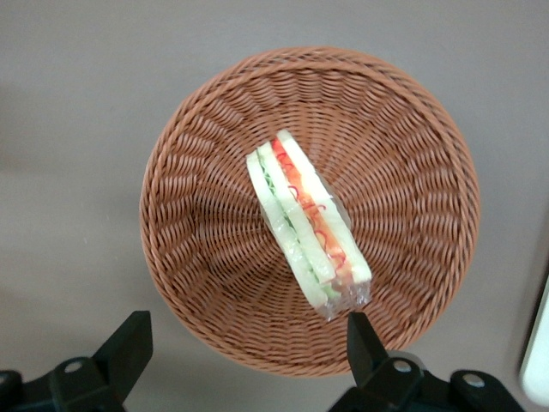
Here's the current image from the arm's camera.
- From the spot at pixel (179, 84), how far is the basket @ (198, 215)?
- 5in
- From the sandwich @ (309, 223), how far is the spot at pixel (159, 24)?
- 9in
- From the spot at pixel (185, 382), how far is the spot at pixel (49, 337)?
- 6in
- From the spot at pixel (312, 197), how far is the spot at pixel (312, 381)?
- 10in
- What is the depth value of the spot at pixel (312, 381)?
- 15in
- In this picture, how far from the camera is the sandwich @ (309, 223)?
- 10in
